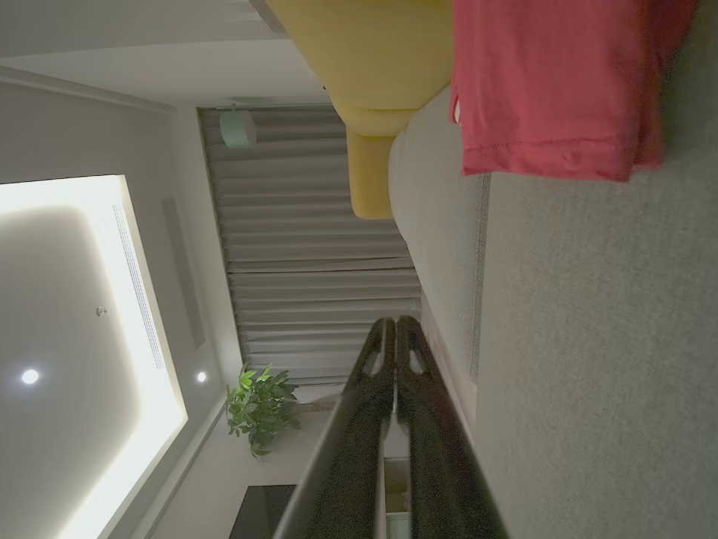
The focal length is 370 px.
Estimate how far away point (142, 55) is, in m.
1.647
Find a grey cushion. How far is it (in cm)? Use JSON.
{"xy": [440, 199], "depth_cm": 66.8}
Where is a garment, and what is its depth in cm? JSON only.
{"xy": [562, 61], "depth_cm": 14.2}
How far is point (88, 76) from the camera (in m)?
1.977
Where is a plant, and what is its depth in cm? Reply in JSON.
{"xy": [260, 401], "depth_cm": 341.3}
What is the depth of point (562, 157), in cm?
15.3
